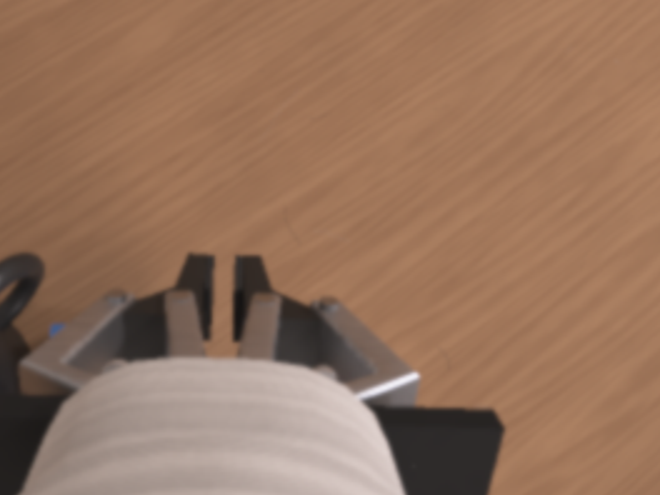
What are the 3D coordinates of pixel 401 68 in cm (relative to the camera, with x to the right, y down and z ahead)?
(3.8, -9.9, 32.9)

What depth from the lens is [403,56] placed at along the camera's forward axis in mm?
330

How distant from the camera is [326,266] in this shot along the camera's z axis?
30.7cm

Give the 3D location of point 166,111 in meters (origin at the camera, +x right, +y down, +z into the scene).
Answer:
(-0.086, -0.072, 0.298)

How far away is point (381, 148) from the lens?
0.32m

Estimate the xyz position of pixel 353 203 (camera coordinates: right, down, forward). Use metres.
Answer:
(0.011, -0.024, 0.314)

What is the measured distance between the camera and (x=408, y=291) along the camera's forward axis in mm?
315

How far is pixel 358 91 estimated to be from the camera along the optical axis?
1.057ft

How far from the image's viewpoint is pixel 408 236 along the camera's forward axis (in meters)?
0.32

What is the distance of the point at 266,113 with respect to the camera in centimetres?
30.9

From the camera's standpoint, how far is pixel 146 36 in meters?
0.30

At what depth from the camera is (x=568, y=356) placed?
33.0 centimetres
